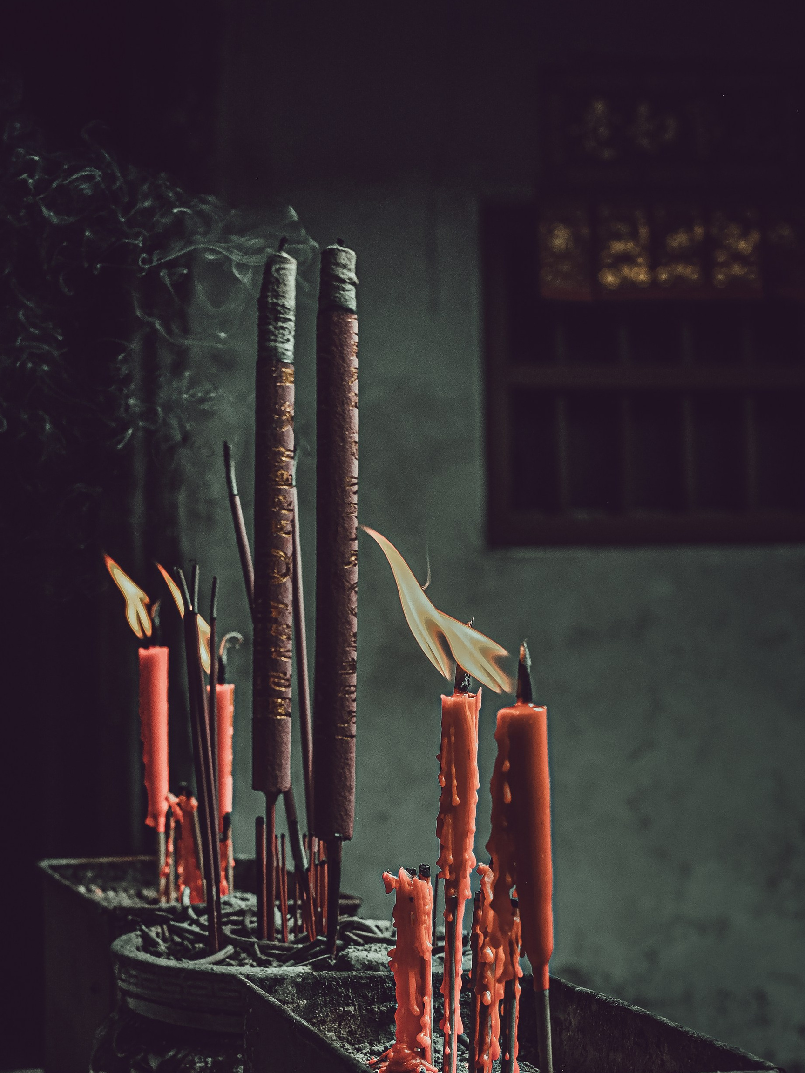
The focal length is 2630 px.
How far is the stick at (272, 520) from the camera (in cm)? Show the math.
Edges: (276, 253), (272, 791)
True size ≈ 33.2 cm
Apparent size = sqrt((276 - 272)^2 + (791 - 253)^2) = 538 px
Depth = focal length * true size / apparent size = 2630 * 33.2 / 538 = 162.3 cm
